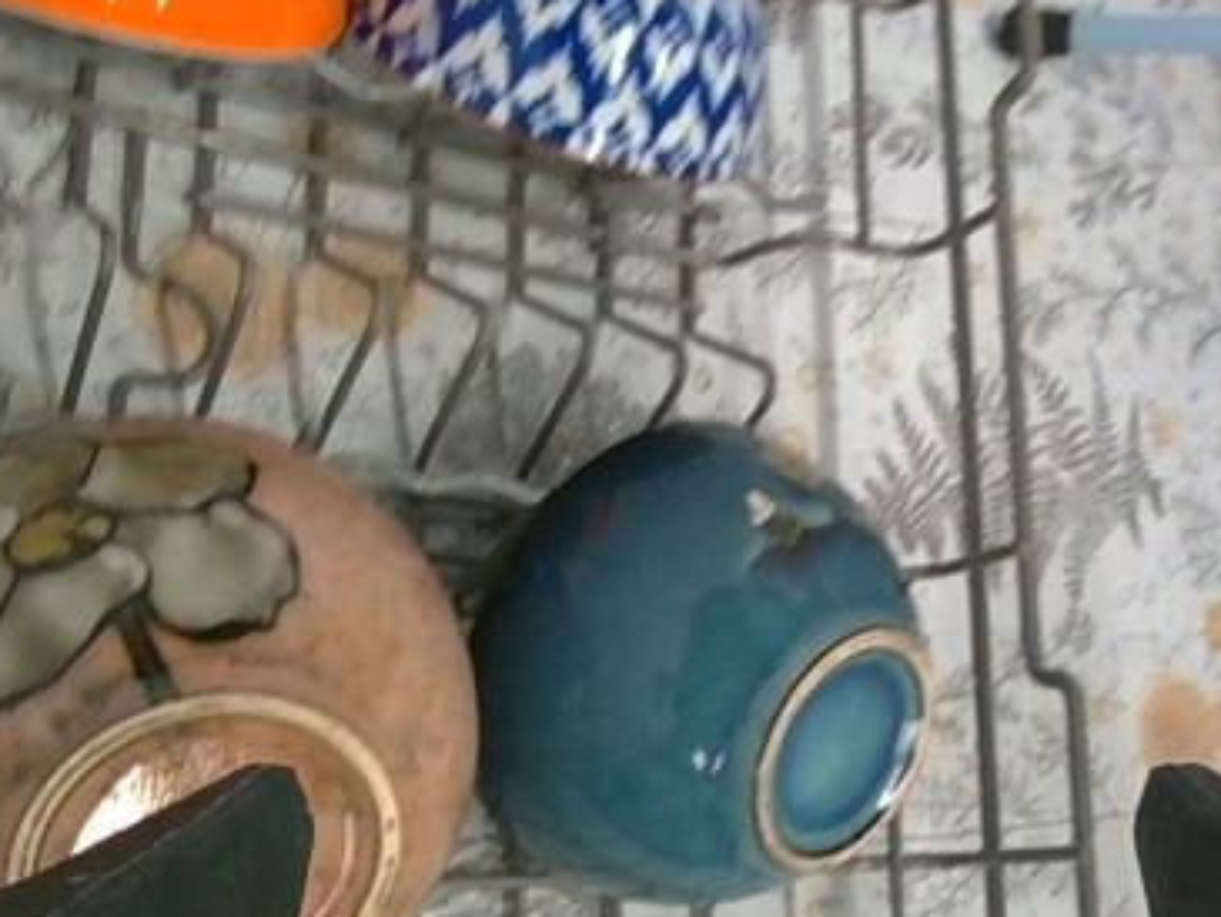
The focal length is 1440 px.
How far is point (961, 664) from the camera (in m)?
0.485
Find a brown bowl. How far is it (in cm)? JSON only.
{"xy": [135, 614], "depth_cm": 23.9}
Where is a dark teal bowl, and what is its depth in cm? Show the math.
Position in the image: (697, 630)
Edges: (685, 425), (718, 899)
Size in the image = √((718 − 685)² + (899 − 425)²) = 475 px
True size ≈ 11.0 cm
Distance = focal length × true size / size in the image = 1440 × 11.0 / 475 = 33.3 cm
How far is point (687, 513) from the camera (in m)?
0.320
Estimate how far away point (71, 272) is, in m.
0.341
